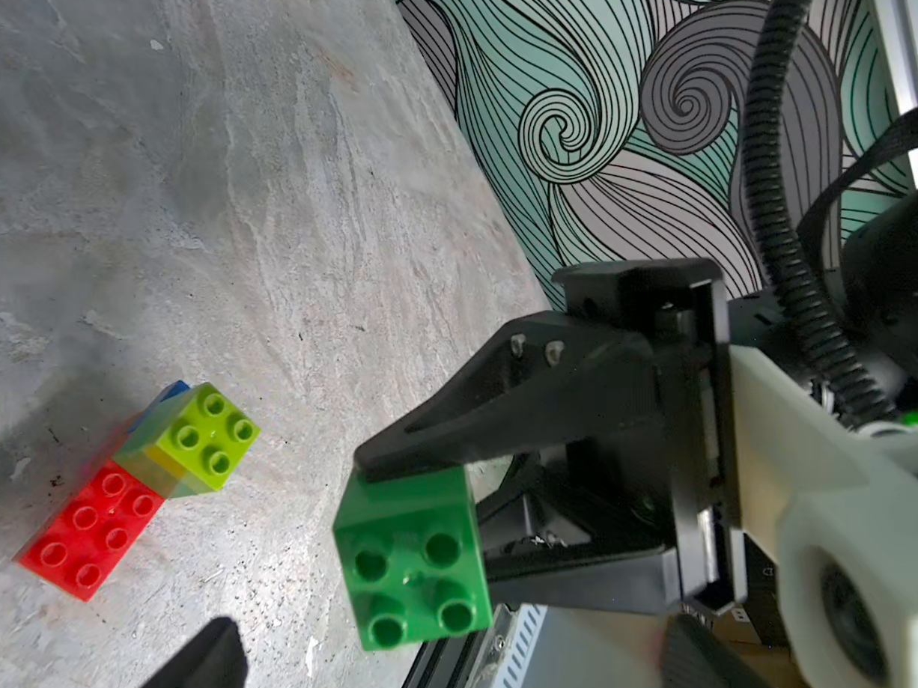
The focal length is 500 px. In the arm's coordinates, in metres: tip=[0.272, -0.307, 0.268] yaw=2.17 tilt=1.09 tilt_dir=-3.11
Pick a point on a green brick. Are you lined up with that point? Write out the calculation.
Green brick: pixel (412, 568)
Where the gripper would land if lowered vertically: (343, 613)
Gap right in the image ≈ 0.011 m
Gap up in the image ≈ 0.008 m
Image right, in the arm's axes = (cos(yaw), sin(yaw)) = (cos(2.17), sin(2.17)) = (-0.564, 0.826)
Image up, in the arm's axes = (-sin(yaw), cos(yaw)) = (-0.826, -0.564)
Move = gap right × image right + gap up × image up = 0.011 × (-0.564, 0.826) + 0.008 × (-0.826, -0.564) = (-0.013, 0.005) m
New position = tip + move = (0.272, -0.307) + (-0.013, 0.005) = (0.259, -0.302) m
Length of the move = √((-0.013)² + 0.005²) = 0.014 m
Lined up (within 0.02 m)? 0.014 < 0.02, so yes
